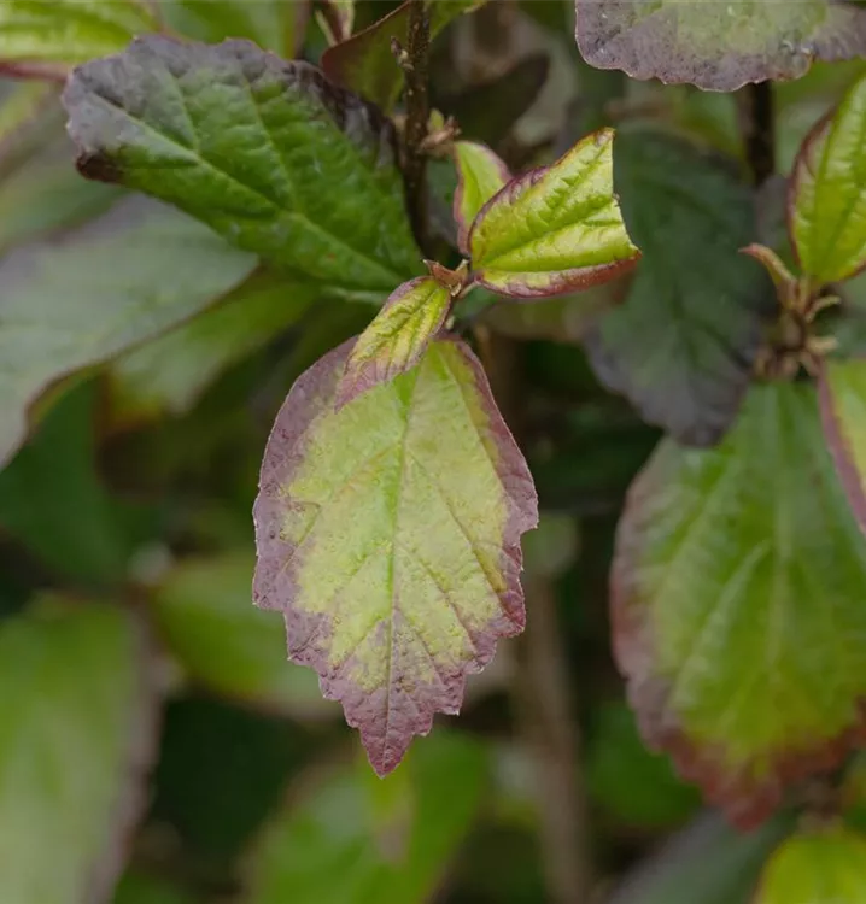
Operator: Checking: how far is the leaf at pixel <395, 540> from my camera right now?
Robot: 24.2 cm
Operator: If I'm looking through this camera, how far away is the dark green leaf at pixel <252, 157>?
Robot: 25.6 cm
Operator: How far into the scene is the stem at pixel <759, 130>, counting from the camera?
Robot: 30.7 cm
